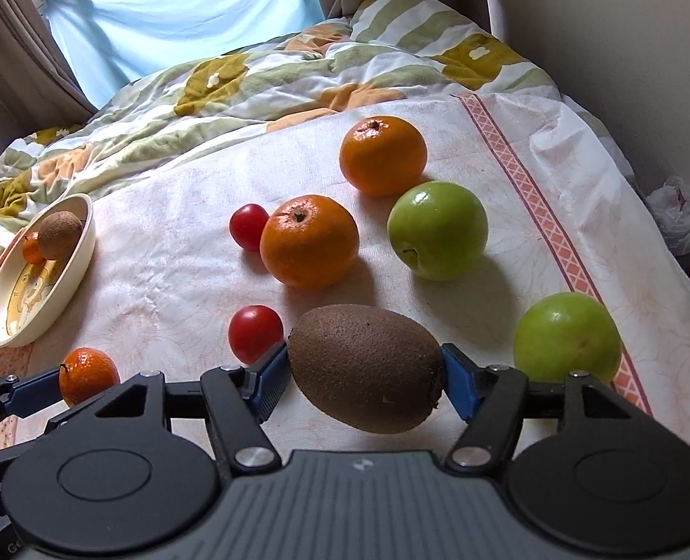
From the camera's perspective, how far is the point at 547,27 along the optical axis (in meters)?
0.746

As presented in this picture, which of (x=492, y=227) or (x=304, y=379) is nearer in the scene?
(x=304, y=379)

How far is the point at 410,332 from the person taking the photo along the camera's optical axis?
12.3cm

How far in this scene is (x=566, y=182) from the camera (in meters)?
0.219

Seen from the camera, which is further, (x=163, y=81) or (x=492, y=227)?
(x=163, y=81)

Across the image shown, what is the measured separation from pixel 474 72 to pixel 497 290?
2.224 ft

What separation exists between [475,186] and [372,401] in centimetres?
18.9

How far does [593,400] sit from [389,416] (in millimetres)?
65

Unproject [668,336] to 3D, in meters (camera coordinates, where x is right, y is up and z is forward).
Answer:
(0.157, -0.030, 0.127)

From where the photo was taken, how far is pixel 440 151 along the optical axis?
0.277 m

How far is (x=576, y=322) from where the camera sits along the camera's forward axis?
0.129 m

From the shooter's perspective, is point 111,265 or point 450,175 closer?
point 450,175

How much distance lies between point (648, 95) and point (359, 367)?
0.829 metres

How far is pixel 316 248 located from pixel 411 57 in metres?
0.702

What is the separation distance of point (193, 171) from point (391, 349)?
31.5 centimetres

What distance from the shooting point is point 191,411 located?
0.089 meters

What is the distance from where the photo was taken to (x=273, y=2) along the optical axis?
3.734ft

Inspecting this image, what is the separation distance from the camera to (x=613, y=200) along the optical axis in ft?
0.549

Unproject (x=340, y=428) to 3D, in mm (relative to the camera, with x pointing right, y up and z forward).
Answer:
(-3, -75, 175)

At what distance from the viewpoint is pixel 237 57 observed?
0.851m

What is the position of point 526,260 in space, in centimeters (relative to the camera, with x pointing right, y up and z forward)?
(11.0, 1.1, 20.4)

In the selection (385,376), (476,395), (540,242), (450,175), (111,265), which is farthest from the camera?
(111,265)

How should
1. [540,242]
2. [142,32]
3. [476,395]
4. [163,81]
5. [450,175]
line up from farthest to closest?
1. [142,32]
2. [163,81]
3. [450,175]
4. [540,242]
5. [476,395]
